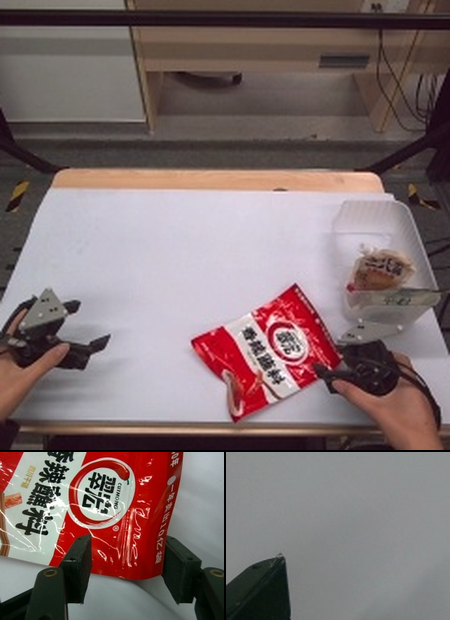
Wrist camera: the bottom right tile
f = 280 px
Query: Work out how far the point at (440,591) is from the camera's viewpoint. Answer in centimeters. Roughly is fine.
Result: Approximately 14 cm.
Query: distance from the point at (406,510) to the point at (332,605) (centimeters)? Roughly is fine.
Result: Approximately 8 cm.
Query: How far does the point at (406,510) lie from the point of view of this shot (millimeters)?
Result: Approximately 183 mm.
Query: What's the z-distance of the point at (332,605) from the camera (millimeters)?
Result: Approximately 147 mm.
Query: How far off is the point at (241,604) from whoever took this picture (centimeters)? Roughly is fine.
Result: Approximately 7 cm.
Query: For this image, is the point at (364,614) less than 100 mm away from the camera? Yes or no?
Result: No.
